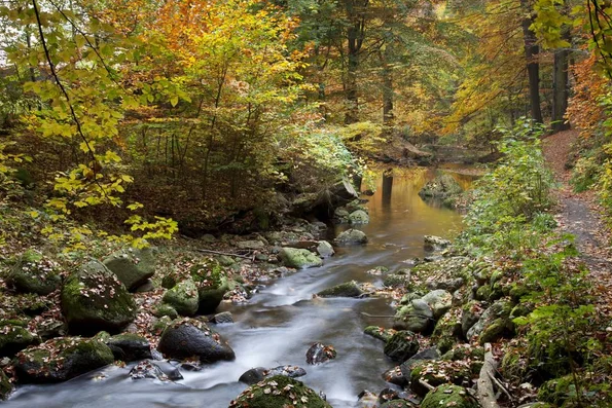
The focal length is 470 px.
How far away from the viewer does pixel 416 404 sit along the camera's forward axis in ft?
18.1

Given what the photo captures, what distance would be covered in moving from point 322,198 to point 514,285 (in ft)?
39.1

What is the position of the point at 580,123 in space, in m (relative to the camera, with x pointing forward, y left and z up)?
(13.54, -7.91, 2.31)

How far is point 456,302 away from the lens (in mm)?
7897

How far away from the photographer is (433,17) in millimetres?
23826

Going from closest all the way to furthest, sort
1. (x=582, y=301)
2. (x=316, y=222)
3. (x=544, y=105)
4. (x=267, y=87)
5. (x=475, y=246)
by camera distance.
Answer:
(x=582, y=301), (x=475, y=246), (x=267, y=87), (x=316, y=222), (x=544, y=105)

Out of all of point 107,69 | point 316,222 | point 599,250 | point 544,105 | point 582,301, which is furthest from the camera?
point 544,105

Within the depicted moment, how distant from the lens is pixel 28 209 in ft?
30.9

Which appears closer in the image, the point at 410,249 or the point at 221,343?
the point at 221,343

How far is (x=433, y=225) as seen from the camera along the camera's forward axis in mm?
17714

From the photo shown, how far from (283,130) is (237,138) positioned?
135cm

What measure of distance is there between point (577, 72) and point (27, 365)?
14594 millimetres

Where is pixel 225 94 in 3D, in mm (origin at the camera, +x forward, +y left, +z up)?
(12077, 2060, 2826)

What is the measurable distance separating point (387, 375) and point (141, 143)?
9427 millimetres

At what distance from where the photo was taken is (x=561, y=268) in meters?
4.64

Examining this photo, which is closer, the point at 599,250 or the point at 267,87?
the point at 599,250

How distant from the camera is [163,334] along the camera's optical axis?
7192mm

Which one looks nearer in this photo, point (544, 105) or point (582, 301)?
point (582, 301)

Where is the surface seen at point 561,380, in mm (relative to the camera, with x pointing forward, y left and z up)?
(3706, -2011, -1394)

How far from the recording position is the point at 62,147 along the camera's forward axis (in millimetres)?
10888

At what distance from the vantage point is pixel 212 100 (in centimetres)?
1216

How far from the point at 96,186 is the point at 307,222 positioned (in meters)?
13.9

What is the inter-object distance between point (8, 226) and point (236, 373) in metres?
5.37
